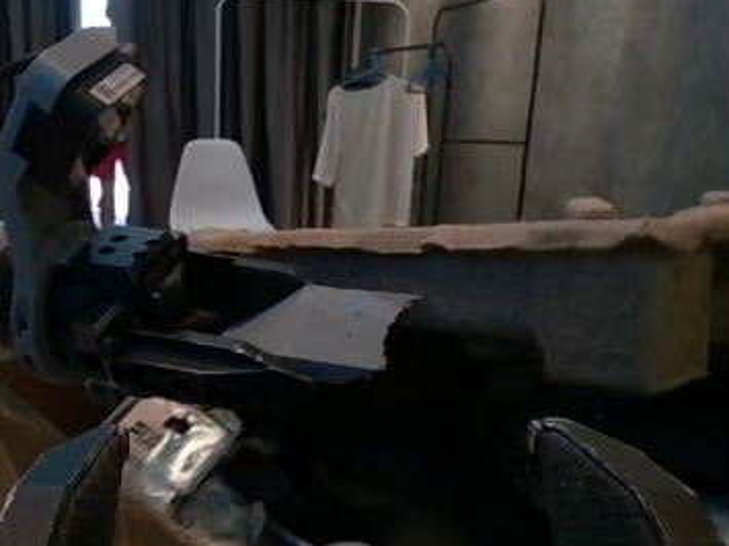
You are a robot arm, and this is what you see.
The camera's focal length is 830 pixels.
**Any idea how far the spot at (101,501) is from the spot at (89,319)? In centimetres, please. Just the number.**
20.6

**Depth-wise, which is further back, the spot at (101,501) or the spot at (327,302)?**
spot at (327,302)

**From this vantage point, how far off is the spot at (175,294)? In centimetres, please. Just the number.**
29.7

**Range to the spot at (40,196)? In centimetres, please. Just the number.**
27.7

